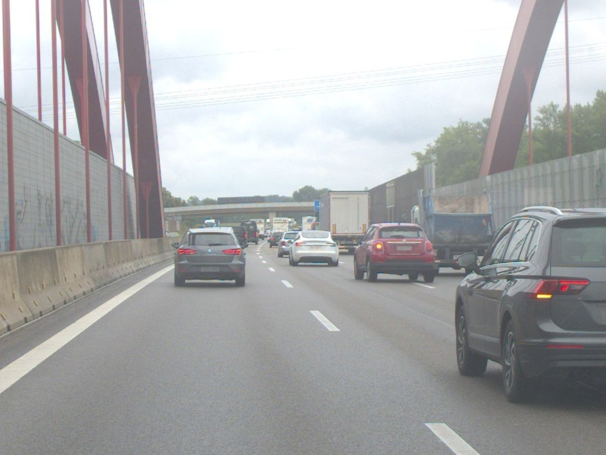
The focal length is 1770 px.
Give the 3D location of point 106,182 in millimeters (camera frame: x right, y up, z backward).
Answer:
(-6293, 1434, -56725)

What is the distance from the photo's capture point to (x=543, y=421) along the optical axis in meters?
13.5

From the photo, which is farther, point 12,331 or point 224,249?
point 224,249

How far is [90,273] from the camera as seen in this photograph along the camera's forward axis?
35.0m

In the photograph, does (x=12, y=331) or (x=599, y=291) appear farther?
(x=12, y=331)

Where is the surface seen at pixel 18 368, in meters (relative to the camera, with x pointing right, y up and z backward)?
(-2.88, -1.42, -17.85)

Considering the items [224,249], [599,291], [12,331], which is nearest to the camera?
[599,291]

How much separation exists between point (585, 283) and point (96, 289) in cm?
2231

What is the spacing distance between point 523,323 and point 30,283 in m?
12.0

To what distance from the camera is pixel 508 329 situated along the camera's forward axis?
1540 cm

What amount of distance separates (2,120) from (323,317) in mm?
16007

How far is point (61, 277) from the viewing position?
29.5 meters

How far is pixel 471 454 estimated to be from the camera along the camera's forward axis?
11547 millimetres

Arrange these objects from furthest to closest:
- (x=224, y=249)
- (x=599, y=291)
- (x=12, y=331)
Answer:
1. (x=224, y=249)
2. (x=12, y=331)
3. (x=599, y=291)

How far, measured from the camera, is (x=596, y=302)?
12947mm

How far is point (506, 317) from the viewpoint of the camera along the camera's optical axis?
15674mm

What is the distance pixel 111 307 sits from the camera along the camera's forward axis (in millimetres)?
30967

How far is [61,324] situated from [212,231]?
50.6 ft

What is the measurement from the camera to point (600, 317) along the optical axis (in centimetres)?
1290

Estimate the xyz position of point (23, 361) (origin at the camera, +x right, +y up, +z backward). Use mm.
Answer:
(-2990, -1417, -18805)

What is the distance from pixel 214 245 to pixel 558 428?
28.0 m

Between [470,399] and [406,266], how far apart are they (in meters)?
30.9
